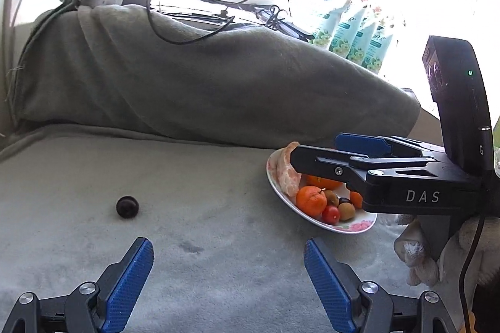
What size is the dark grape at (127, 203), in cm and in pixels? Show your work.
True span: about 2.4 cm
Opposite edges: (127, 195), (127, 219)
Apparent span = 219 - 195 = 24 px
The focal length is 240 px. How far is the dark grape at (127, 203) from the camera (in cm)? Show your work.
Distance from the camera = focal length * true span / apparent span = 240 * 2.4 / 24 = 24.0 cm
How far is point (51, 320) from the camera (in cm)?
5.4
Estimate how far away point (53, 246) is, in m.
0.17
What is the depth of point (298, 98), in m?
0.35
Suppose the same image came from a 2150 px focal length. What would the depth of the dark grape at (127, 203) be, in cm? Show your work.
Distance from the camera = focal length * true span / apparent span = 2150 * 2.4 / 24 = 215.0 cm
